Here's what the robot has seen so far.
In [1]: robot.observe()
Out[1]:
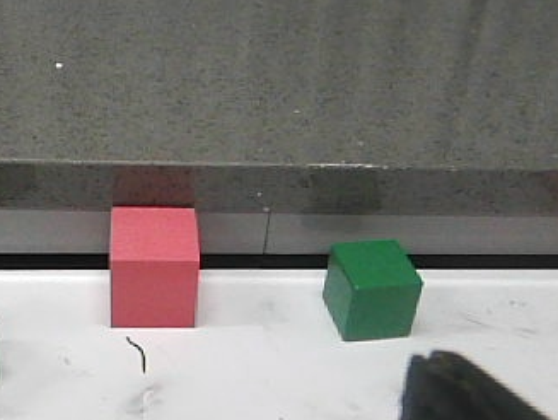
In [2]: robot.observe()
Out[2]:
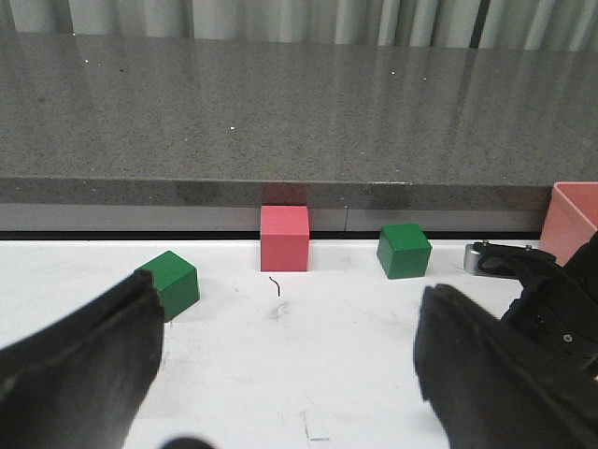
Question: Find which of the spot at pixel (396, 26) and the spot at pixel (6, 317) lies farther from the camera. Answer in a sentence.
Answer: The spot at pixel (396, 26) is the farther one.

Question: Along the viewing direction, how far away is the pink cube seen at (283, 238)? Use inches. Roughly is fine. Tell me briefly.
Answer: Looks like 21 in.

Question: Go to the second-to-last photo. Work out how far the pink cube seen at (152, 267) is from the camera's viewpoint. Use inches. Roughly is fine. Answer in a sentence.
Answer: That's 21 in.

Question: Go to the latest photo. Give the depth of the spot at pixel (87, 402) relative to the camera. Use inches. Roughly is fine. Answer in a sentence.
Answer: I'd say 3 in.

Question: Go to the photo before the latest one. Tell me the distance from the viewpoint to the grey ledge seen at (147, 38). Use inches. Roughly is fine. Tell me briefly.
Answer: Maybe 29 in.

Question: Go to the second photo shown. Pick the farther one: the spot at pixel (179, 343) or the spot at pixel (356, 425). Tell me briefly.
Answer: Probably the spot at pixel (179, 343).

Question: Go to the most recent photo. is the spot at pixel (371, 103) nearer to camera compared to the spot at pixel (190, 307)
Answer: nope

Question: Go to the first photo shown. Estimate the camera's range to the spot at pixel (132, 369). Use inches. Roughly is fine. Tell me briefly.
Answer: Approximately 21 in.

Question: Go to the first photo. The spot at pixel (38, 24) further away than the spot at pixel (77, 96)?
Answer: yep

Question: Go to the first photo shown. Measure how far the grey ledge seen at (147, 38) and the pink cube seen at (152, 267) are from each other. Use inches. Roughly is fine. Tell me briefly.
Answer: About 11 in apart.

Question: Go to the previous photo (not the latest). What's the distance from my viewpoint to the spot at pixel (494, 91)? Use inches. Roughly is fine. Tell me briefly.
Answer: Looks like 28 in.

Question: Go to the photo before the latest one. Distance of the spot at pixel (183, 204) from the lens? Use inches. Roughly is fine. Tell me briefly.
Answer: About 23 in from the camera.

